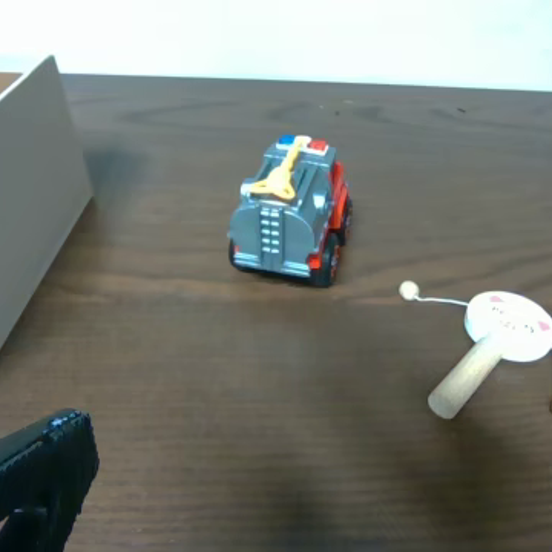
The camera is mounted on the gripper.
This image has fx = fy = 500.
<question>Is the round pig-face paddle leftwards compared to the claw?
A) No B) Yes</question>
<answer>A)</answer>
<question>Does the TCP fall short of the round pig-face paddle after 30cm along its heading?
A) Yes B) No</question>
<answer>B)</answer>
